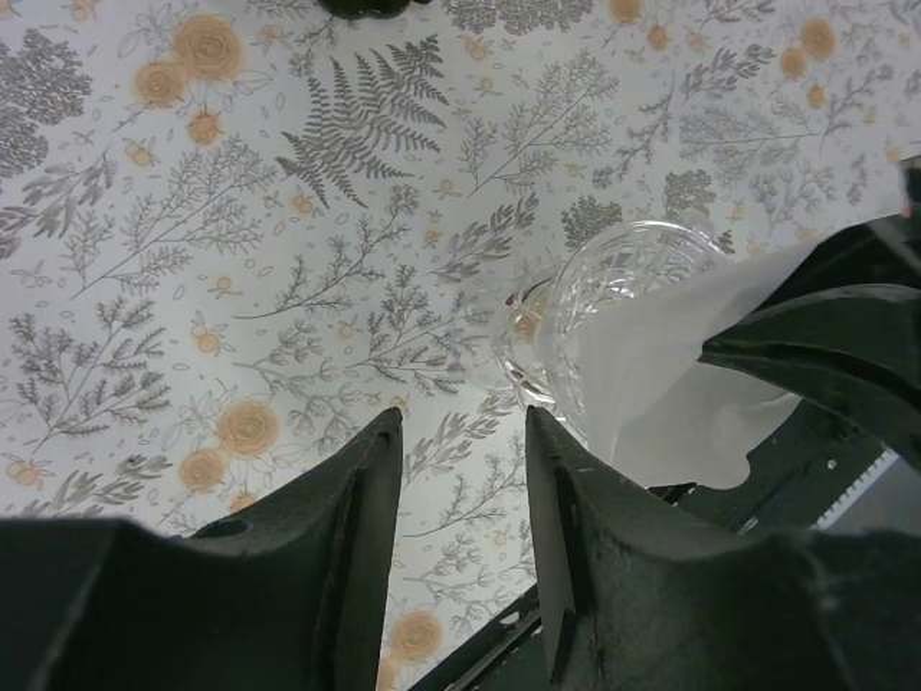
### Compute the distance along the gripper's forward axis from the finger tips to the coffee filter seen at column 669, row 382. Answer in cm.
4.5

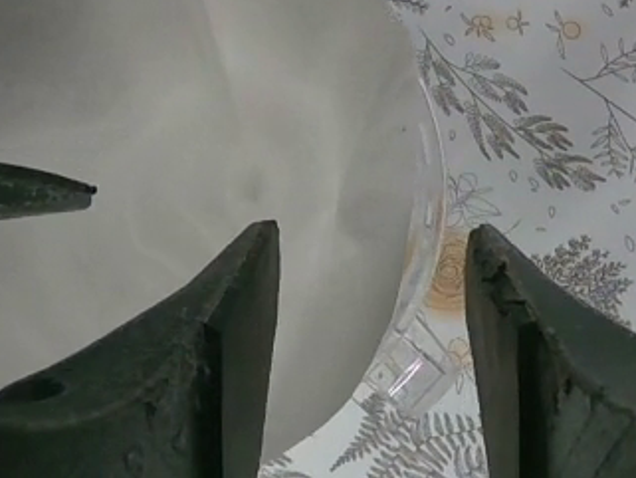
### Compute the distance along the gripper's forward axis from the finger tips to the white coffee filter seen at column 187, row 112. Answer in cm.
2.9

